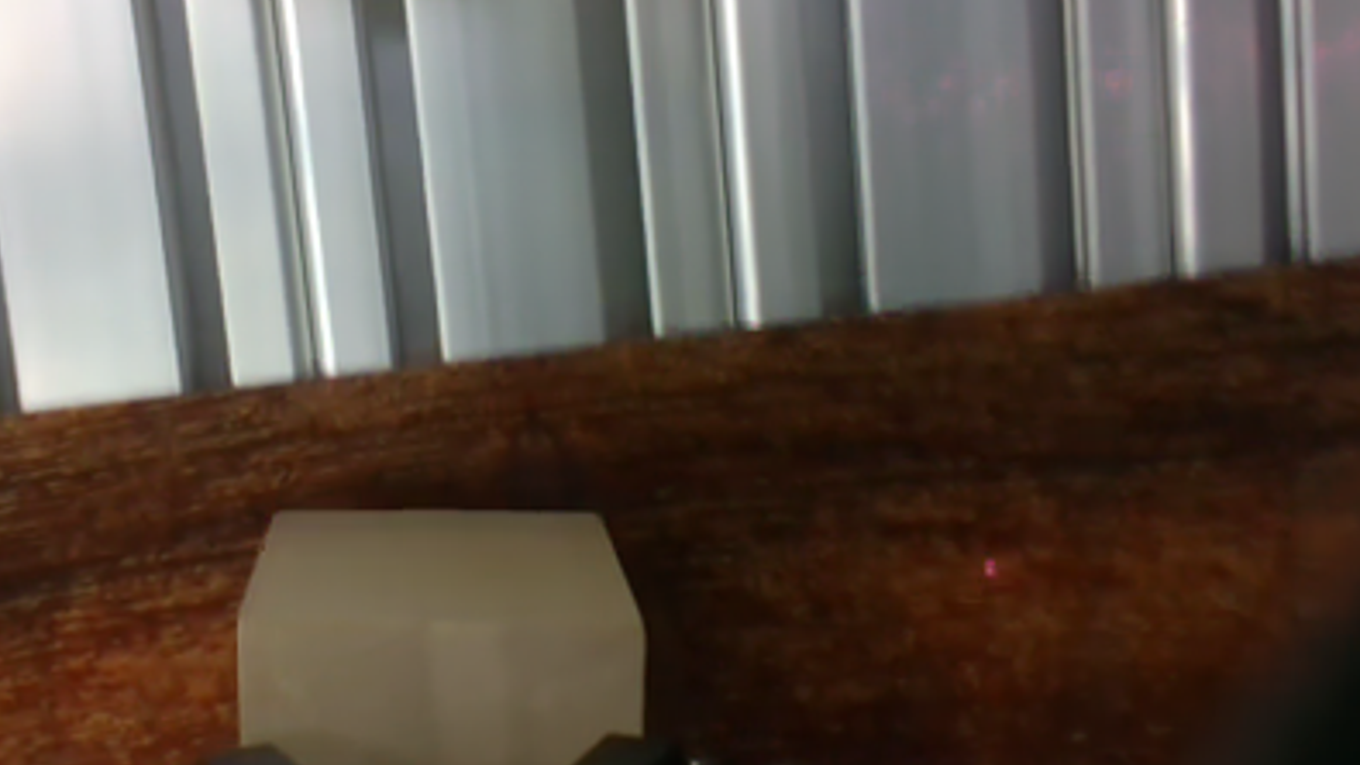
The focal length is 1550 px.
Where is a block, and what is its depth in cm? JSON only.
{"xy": [438, 625], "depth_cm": 19.3}
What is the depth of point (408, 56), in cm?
28.5
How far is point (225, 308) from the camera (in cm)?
29.1
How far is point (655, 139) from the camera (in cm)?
28.5
